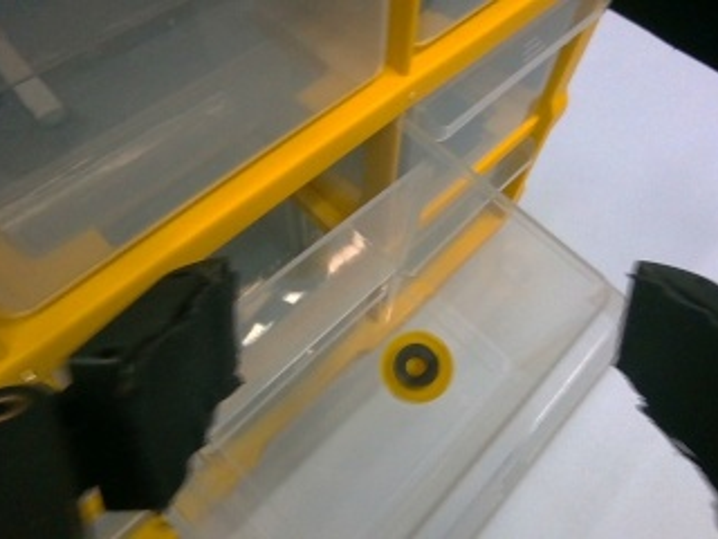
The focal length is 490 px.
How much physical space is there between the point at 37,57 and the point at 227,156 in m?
0.044

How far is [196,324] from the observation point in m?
0.078

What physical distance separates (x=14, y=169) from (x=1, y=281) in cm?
2.3

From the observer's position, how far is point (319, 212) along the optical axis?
231 millimetres

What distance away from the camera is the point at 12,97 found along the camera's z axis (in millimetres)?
78

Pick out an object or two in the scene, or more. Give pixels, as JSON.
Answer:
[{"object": "drawer floor", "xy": [514, 304]}]

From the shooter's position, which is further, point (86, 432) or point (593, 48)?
point (593, 48)

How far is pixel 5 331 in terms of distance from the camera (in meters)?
0.102

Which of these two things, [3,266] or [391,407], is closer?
[3,266]

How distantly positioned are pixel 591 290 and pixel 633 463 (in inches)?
8.86

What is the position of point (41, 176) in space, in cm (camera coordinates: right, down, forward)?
(-5.6, -1.6, 8.8)

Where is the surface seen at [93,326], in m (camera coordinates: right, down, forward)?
(-0.058, 0.013, 0.110)

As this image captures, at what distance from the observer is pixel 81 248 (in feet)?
0.337

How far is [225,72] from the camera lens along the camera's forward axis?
0.101 metres

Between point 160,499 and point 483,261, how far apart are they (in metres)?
0.125

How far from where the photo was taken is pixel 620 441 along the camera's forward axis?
11.81 inches

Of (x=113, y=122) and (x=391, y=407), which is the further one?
(x=391, y=407)

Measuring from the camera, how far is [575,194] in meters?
0.387
